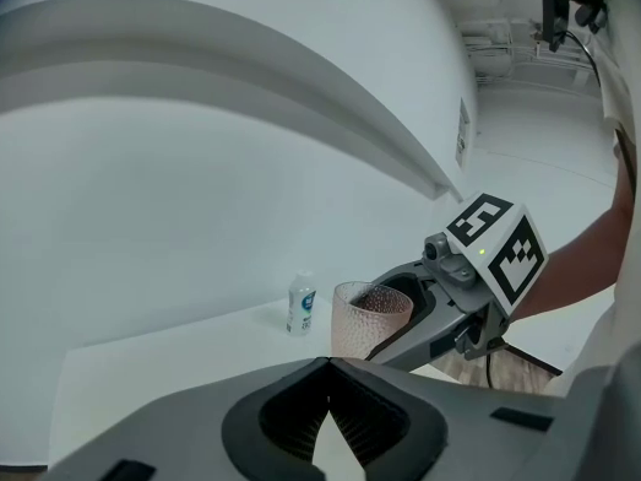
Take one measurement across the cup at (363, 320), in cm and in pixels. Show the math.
True size ≈ 6.3 cm
Edges: (333, 318), (405, 323)
Apparent size = √((405 − 333)² + (323 − 318)²) = 72 px
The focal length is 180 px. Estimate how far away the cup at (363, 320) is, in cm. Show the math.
Distance = focal length × true size / apparent size = 180 × 6.3 / 72 = 15.8 cm
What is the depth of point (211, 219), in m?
0.428
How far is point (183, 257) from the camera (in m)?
0.406
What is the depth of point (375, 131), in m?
0.711
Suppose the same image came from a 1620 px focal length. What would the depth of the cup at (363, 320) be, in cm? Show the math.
Distance = focal length × true size / apparent size = 1620 × 6.3 / 72 = 141.8 cm
